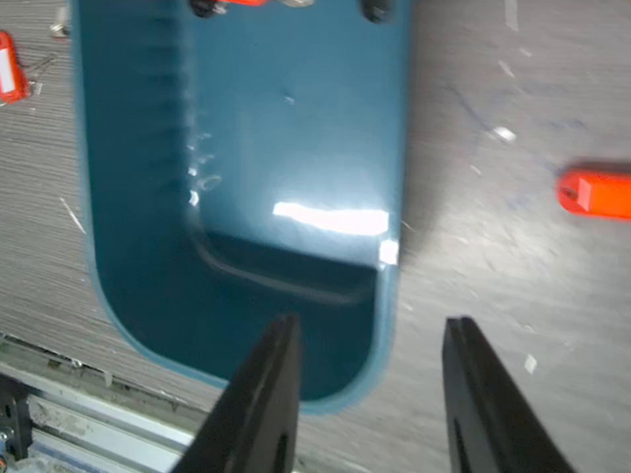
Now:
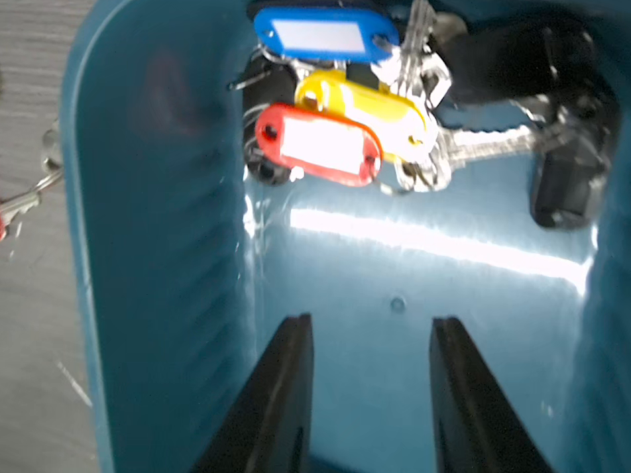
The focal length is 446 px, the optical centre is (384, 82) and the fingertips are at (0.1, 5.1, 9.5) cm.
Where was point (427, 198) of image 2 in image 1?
[300, 14]
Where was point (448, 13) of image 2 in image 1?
out of view
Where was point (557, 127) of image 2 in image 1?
out of view
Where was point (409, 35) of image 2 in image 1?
out of view
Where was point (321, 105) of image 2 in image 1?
out of view
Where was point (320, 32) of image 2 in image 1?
out of view
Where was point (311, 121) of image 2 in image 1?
out of view
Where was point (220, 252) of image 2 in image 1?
[170, 68]
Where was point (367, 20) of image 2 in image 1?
out of view
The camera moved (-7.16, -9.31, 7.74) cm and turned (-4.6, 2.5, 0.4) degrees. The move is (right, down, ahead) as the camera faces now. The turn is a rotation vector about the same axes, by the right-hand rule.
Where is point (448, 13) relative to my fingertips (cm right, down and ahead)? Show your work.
Same point in image 1: out of view, so can't triangulate
Estimated depth: about 13.1 cm
Right of the camera = (x - centre x) * depth / focal length = (448 - 384) * 13.1 / 446 = 1.9 cm
Down from the camera = (y - centre y) * depth / focal length = (13 - 82) * 13.1 / 446 = -2.0 cm
From the fingertips = (right, down, depth) - fingertips = (1.9, -2.0, 13.1) - (0.1, 5.1, 9.5) = (1.8, -7.1, 3.6) cm
Between the fingers? no
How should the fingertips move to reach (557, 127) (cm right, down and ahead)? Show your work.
Same point in image 1: out of view, so can't triangulate
Estimated depth: about 13.4 cm
Right of the camera = (x - centre x) * depth / focal length = (557 - 384) * 13.4 / 446 = 5.2 cm
Down from the camera = (y - centre y) * depth / focal length = (127 - 82) * 13.4 / 446 = 1.4 cm
From the fingertips = (right, down, depth) - fingertips = (5.2, 1.4, 13.4) - (0.1, 5.1, 9.5) = (5.1, -3.7, 3.9) cm
Between the fingers? no
